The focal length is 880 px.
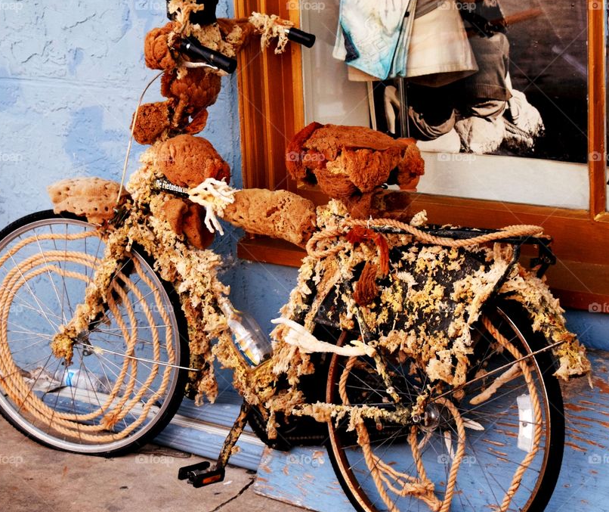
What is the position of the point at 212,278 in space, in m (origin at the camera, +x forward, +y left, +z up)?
(3.28, 0.34, -0.08)

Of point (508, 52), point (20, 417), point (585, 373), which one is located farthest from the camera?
point (20, 417)

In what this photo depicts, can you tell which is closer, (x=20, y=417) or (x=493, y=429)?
(x=493, y=429)

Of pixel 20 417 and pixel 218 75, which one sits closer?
pixel 218 75

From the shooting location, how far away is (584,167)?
3.12 m

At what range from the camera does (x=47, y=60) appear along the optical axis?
4154 mm

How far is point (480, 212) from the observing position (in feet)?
10.9

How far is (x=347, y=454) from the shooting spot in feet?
10.7

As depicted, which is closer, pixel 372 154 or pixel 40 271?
pixel 372 154

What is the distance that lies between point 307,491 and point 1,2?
2.73 m

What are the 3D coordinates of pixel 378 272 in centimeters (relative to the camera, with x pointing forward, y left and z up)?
(282, -24, -5)

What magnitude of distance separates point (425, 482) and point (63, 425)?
167 centimetres

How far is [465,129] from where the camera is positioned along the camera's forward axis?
133 inches

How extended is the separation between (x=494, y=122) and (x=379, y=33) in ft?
1.85

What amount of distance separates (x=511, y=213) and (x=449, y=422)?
0.81m

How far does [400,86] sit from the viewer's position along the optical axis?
11.4 feet

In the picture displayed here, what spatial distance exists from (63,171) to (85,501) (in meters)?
1.62

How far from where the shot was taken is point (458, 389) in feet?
9.06

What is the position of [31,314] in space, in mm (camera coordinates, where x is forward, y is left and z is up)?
(4538, 1406, -303)

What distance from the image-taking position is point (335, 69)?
3594 mm

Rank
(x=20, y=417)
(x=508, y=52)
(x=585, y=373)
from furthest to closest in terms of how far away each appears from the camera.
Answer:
(x=20, y=417) > (x=508, y=52) > (x=585, y=373)

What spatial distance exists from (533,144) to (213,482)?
5.61 feet

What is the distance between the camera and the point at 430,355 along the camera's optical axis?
2746 millimetres
